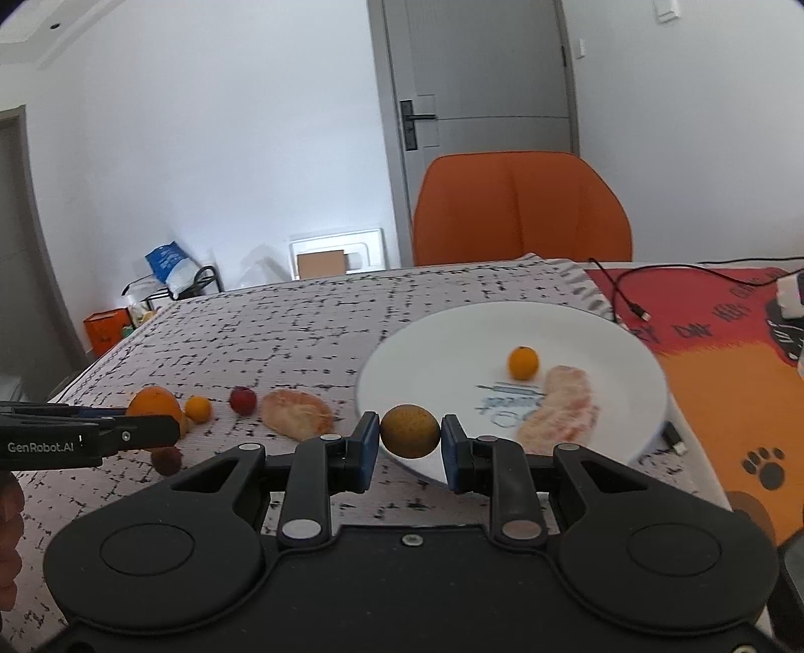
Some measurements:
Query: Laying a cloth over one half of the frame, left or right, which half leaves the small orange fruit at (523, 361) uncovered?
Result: Left
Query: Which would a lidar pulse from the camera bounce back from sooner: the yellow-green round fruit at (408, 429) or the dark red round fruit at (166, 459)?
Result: The yellow-green round fruit
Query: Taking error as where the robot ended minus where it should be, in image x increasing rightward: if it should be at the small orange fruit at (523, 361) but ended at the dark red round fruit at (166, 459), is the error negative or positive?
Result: Negative
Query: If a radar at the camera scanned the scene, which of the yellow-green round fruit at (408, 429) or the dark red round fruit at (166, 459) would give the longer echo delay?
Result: The dark red round fruit
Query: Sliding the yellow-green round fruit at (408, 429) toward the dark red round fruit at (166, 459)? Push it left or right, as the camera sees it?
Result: Left
